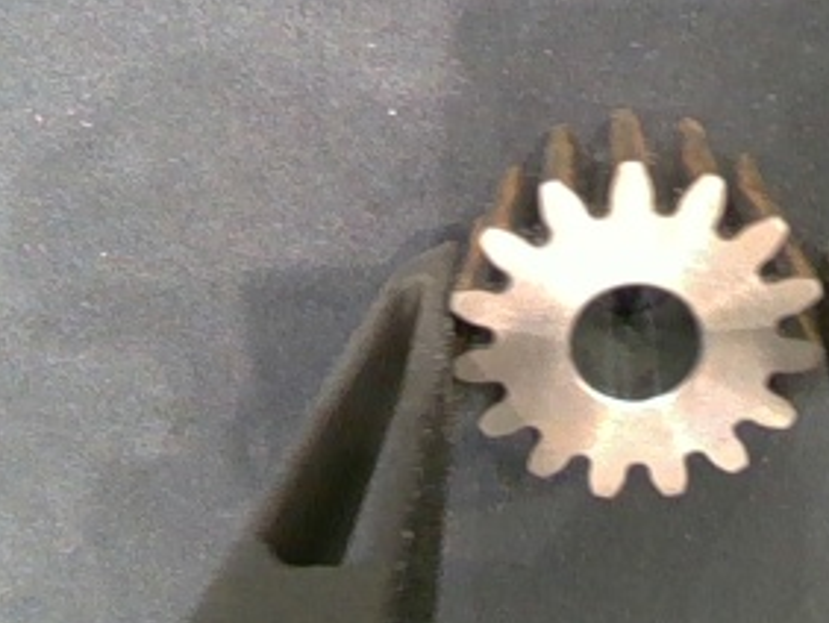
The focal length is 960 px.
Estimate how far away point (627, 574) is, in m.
0.15
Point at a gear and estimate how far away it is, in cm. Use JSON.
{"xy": [627, 251], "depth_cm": 10.3}
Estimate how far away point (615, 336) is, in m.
0.12
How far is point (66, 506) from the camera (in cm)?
15.1
